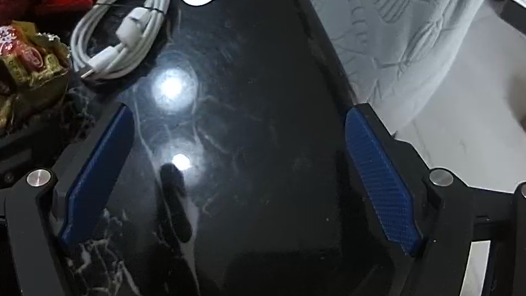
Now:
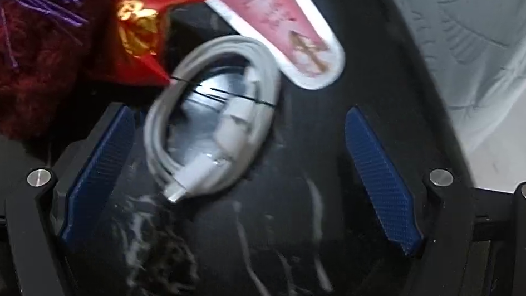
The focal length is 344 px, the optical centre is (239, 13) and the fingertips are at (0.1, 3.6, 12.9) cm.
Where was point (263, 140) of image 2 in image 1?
[155, 37]
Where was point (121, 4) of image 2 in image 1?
out of view
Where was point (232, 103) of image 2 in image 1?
[132, 11]
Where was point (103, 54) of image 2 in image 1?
out of view
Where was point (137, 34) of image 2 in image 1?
out of view
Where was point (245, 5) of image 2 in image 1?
out of view
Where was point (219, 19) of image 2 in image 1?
out of view
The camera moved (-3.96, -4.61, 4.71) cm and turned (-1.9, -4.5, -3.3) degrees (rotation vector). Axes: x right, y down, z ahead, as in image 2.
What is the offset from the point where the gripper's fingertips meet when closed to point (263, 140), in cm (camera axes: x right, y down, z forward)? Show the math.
Same point in image 1: (155, 37)
Lens distortion: small
With the camera's turn undone = (155, 37) rotated by (1.9, 4.5, 3.3) degrees = (182, 21)
Disparity in y = 21 - 140 = -119 px
Pixels from centre = 21 - 13 = 8 px
Depth = (focal length * move down - pixels from centre * move ahead) / disparity = (344 * (-4.61) - 8 * 4.71) / (-119) = (-1585.84 - 37.68) / (-119) = -1623.52 / (-119) = 13.6 cm
Right of the camera: about 1.0 cm
Down from the camera: about 5.3 cm
From the fingertips = (right, down, depth) - fingertips = (1.0, 5.3, 13.6) - (0.1, 3.6, 12.9) = (0.9, 1.7, 0.7) cm
Is that point where the fingertips would close? no
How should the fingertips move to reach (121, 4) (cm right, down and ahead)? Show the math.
Same point in image 1: out of view, so can't triangulate
Depth by eye: about 14.9 cm
Right of the camera: about -5.4 cm
Down from the camera: about -0.4 cm
From the fingertips = (right, down, depth) - fingertips = (-5.4, -0.4, 14.9) - (0.1, 3.6, 12.9) = (-5.5, -4.0, 2.0) cm
Is that point where the fingertips would close? no
